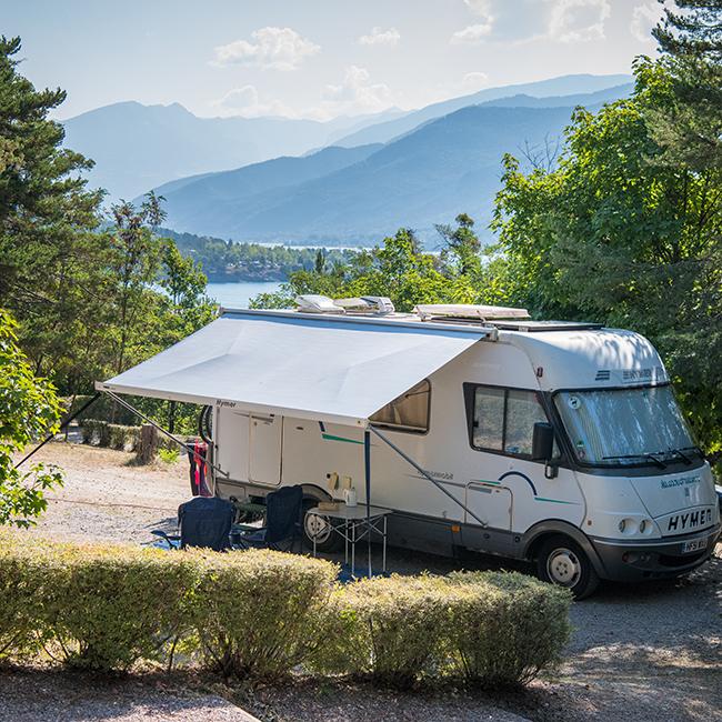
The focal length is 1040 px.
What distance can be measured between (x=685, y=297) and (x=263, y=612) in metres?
8.67

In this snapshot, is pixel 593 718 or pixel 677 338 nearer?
pixel 593 718

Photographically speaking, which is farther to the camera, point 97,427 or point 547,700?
point 97,427

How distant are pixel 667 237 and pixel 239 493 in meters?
7.32

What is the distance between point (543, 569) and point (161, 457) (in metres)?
12.7

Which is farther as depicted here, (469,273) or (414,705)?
(469,273)

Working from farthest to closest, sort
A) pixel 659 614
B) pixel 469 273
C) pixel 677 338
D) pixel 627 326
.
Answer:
pixel 469 273
pixel 627 326
pixel 677 338
pixel 659 614

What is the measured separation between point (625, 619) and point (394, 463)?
9.61 feet

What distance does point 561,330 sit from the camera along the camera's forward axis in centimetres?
1073

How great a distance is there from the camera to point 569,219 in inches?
648

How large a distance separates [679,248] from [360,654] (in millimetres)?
11189

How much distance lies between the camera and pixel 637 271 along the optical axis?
44.7 ft

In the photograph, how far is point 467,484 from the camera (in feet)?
34.8

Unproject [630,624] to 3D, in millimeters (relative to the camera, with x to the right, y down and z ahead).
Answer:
(2380, 2331, 9227)

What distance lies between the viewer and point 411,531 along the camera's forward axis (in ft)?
36.2

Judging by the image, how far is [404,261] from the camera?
36.5 meters

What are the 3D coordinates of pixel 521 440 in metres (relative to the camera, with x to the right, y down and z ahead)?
(1.57, 0.78, 10.22)

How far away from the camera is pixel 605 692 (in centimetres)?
686

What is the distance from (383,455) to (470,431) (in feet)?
3.73

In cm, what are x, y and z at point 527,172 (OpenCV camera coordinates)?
(360, -408, 2266)

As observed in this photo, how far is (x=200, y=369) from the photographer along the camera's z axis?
443 inches

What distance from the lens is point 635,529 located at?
9.70 metres

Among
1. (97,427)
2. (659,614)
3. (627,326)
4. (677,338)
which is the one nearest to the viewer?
(659,614)
